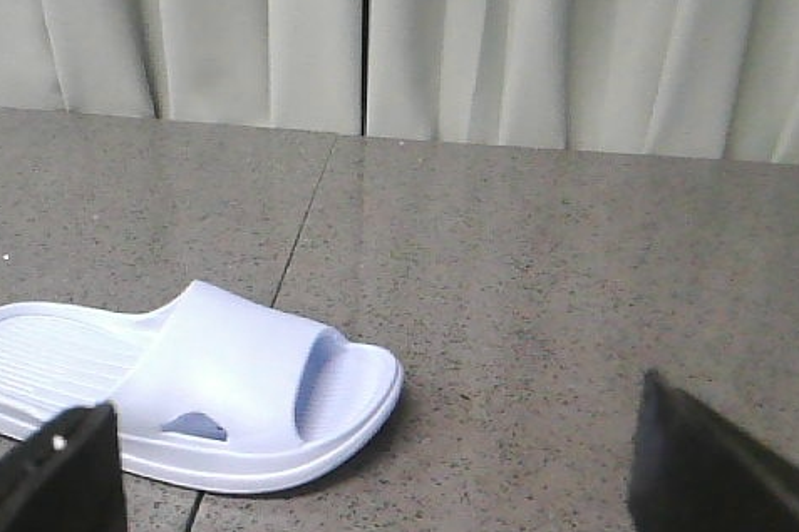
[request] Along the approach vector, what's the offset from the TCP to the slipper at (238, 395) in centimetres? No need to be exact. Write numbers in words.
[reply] twenty-five centimetres
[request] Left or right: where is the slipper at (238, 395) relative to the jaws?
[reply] left
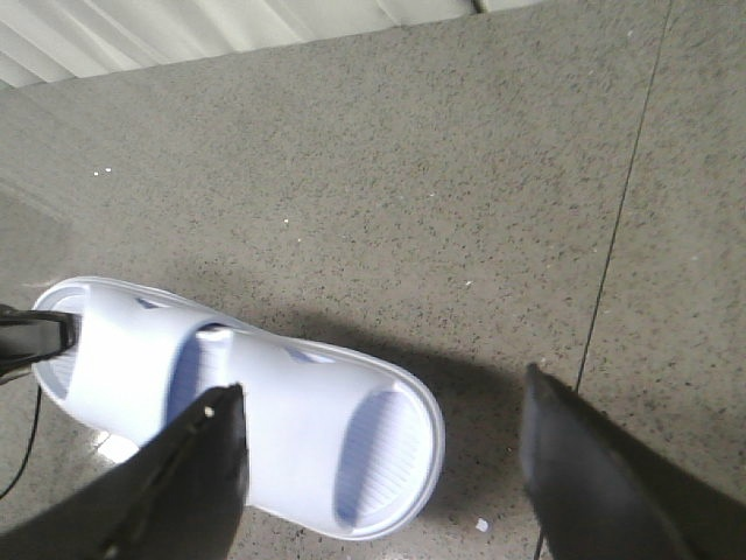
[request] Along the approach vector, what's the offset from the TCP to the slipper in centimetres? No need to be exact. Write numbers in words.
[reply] fifteen centimetres
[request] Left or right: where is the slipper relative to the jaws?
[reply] left
